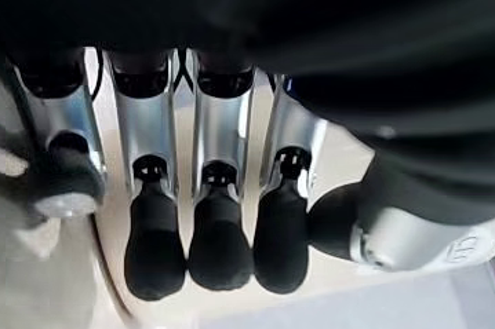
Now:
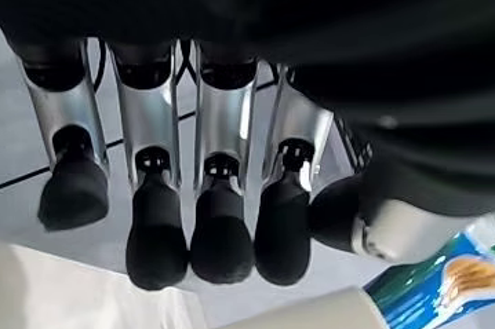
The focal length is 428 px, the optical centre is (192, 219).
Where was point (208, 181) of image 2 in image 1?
on the gripper
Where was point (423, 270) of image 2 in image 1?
hidden
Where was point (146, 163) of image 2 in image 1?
moved
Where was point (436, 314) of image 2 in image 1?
hidden
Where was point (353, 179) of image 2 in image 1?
on the gripper
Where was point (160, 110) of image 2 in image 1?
moved
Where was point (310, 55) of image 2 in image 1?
on the gripper
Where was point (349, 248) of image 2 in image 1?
on the gripper
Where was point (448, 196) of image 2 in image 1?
on the gripper
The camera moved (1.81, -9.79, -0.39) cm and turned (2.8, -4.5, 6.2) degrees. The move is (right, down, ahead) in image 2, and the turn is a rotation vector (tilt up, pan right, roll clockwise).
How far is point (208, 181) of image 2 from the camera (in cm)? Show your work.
Same point in image 1: it moves with the camera, so can't triangulate
Depth by eye ≈ 14.5 cm
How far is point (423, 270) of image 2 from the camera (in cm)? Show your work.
Same point in image 1: hidden, so can't triangulate
Depth by eye ≈ 26.5 cm
